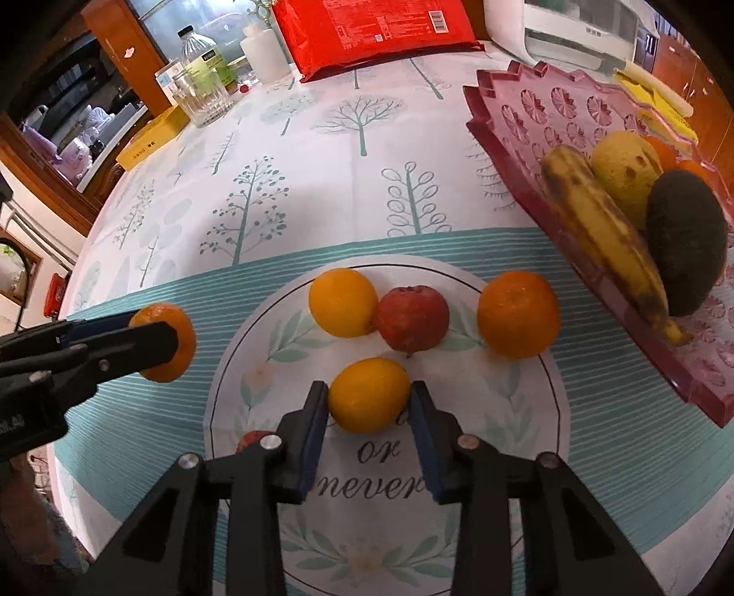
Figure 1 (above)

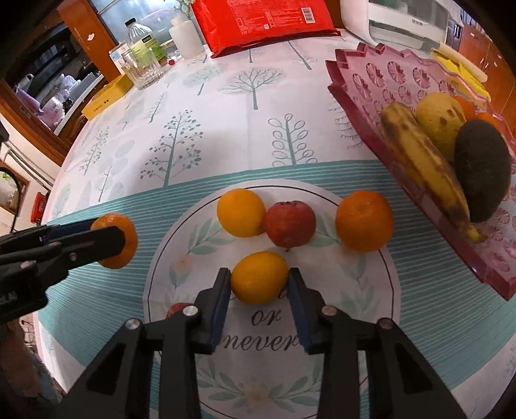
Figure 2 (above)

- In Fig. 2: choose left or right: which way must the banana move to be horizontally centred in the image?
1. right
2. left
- 2
